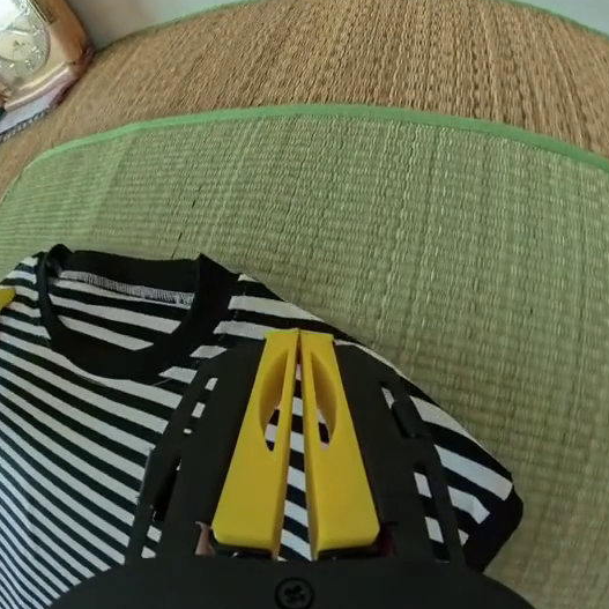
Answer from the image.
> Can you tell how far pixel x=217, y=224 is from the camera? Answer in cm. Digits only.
25.4
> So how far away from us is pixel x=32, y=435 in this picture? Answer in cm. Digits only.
24.4
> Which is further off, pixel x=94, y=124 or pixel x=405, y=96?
pixel x=94, y=124
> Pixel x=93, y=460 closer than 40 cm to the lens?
Yes
